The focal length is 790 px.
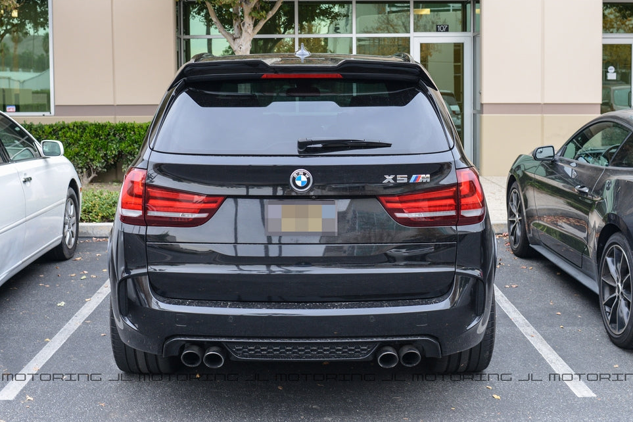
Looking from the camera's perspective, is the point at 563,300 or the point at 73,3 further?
the point at 73,3

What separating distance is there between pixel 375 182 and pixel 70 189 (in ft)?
16.0

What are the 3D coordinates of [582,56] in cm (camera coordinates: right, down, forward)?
(470, -274, 1394)

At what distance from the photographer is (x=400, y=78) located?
385 cm

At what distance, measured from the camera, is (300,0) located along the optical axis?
14504 mm

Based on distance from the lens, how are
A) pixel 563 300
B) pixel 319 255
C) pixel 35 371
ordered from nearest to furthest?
pixel 319 255 → pixel 35 371 → pixel 563 300

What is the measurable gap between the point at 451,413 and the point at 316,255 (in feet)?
3.96

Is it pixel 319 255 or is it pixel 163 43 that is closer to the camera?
pixel 319 255

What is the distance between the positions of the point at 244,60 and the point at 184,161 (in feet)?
2.17

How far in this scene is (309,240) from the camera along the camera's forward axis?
3515 mm

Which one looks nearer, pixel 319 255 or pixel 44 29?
pixel 319 255

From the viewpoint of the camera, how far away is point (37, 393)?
431 cm

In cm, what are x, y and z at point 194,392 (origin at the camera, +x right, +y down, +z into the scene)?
(-68, 100, 433)

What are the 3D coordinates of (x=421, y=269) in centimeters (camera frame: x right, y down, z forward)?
(47, 26, 355)

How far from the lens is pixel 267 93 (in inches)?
150

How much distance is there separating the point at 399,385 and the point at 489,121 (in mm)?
10212

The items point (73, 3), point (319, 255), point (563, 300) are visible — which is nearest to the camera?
point (319, 255)

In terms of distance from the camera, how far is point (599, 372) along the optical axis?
15.3 feet

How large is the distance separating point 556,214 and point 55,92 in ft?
32.7

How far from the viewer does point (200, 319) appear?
138 inches

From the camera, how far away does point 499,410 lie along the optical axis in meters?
4.06

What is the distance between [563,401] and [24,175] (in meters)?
4.34

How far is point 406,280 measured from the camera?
3537 millimetres
